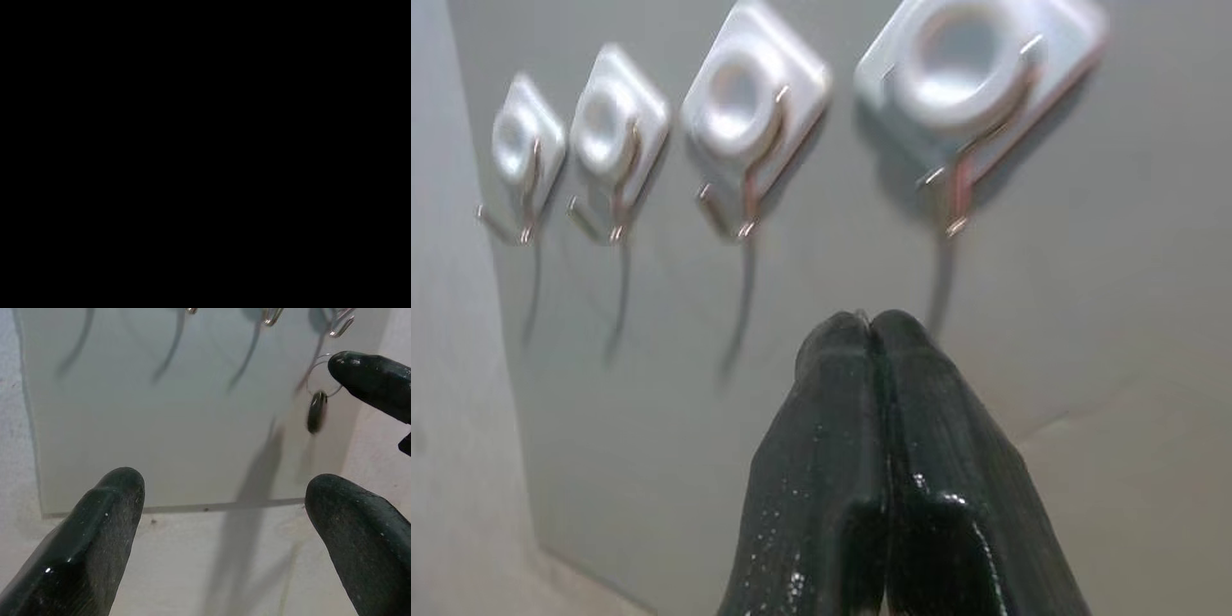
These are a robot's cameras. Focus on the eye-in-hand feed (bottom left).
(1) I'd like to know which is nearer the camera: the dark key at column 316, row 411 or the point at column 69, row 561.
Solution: The point at column 69, row 561
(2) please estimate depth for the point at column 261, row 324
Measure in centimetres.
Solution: Around 20.8 centimetres
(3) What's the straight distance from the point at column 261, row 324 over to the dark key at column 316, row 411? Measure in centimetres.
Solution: Around 9.6 centimetres
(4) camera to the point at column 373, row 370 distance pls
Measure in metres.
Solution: Around 0.161 metres
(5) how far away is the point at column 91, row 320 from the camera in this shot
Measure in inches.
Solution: Around 7.0 inches
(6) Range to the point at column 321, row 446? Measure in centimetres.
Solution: Around 27.1 centimetres
